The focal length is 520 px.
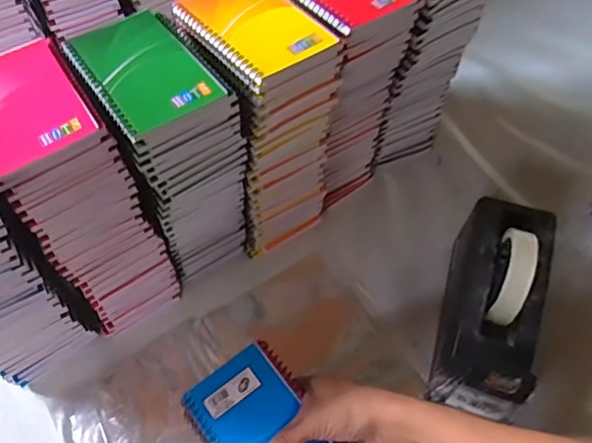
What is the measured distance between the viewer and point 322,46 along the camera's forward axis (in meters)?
0.436

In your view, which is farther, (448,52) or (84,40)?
(448,52)

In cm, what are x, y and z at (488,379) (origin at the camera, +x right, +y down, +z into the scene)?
(16.1, 13.4, 45.7)

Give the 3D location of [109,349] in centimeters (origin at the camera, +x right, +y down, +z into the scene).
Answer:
(-20.0, 13.8, 53.6)

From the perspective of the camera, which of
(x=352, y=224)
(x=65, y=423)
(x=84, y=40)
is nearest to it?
(x=84, y=40)

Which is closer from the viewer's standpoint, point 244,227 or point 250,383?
point 250,383

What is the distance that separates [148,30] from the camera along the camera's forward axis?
43.2 centimetres

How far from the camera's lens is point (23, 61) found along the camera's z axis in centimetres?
39.8

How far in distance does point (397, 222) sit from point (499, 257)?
16.3 centimetres

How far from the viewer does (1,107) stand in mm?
369

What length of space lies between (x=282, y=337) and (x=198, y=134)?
0.289 metres

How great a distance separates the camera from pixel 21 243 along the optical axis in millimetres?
390

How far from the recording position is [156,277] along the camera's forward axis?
0.526 metres

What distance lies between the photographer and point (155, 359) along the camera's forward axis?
1.712ft

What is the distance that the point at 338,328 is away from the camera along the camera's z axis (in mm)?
590

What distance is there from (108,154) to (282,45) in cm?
16.4

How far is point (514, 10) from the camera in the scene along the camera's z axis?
0.971 metres

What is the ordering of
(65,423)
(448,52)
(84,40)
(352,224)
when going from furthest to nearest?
(352,224) > (448,52) > (65,423) > (84,40)

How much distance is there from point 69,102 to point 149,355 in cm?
27.3

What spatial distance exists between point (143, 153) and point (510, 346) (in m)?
0.362

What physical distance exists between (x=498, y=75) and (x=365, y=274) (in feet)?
1.277

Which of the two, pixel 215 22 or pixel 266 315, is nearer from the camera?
pixel 215 22

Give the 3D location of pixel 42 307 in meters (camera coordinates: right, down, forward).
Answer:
(-0.223, 0.075, 0.434)
